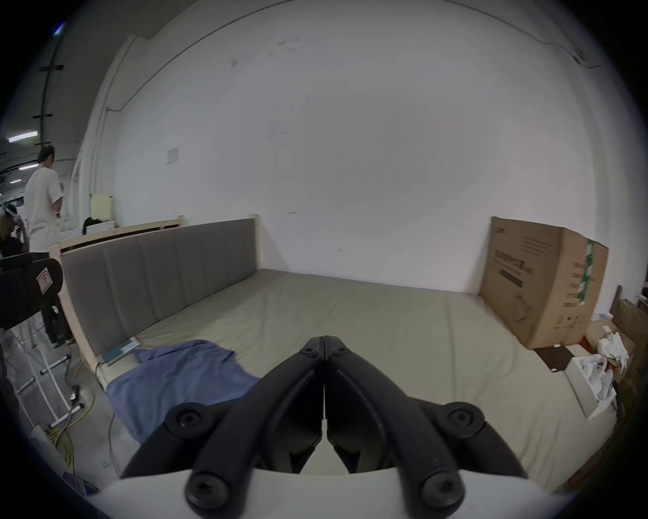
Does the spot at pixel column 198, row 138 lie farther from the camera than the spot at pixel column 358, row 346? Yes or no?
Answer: Yes.
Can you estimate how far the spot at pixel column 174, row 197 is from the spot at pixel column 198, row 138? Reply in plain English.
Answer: The distance from the spot at pixel column 198, row 138 to the spot at pixel column 174, row 197 is 0.614 m.
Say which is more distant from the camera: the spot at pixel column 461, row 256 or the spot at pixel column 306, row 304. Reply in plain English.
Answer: Between the spot at pixel column 461, row 256 and the spot at pixel column 306, row 304, the greater distance from the camera belongs to the spot at pixel column 461, row 256.
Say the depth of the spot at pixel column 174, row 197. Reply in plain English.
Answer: From the lens, the spot at pixel column 174, row 197 is about 1.493 m away.
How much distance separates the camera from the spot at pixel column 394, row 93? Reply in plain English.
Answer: The image puts the spot at pixel column 394, row 93 at a depth of 0.845 m.
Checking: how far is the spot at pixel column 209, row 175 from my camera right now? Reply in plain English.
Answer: The spot at pixel column 209, row 175 has a depth from the camera of 1.326 m.
